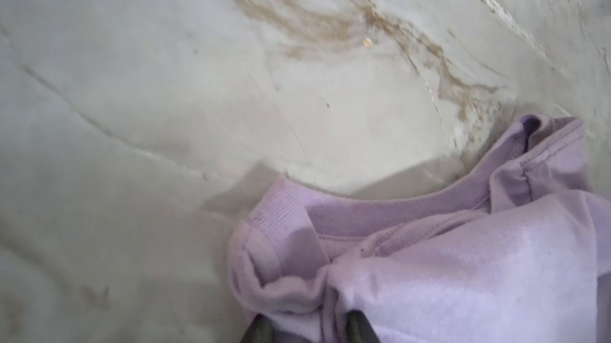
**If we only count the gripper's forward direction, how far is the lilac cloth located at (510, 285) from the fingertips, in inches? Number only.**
0.7

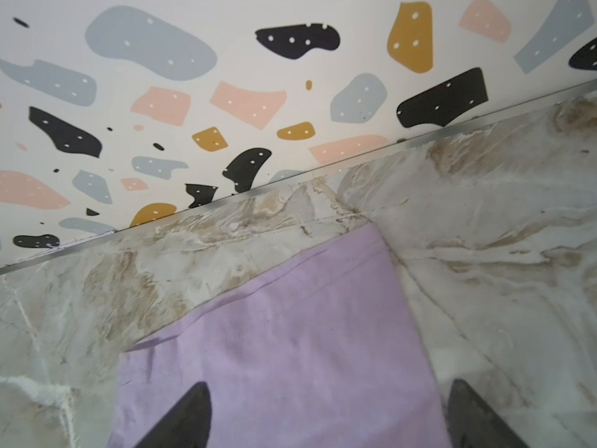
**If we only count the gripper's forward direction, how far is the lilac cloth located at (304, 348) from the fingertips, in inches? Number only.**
2.5

